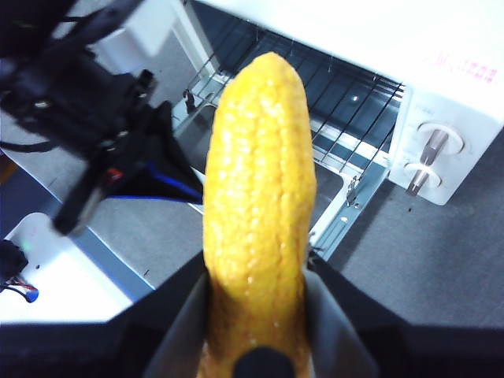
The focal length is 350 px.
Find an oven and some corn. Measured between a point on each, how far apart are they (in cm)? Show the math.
Oven: pixel (441, 94), depth: about 24.9 cm
Corn: pixel (259, 205), depth: about 9.7 cm
Offset across the image: about 14.5 cm
Depth offset = 24.9 - 9.7 = 15.2 cm
Distance = sqrt(offset across the image^2 + depth offset^2) = sqrt(14.5^2 + 15.2^2) = 21.0 cm
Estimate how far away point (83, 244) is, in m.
0.489
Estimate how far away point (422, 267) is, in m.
0.390
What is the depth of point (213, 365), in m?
0.103
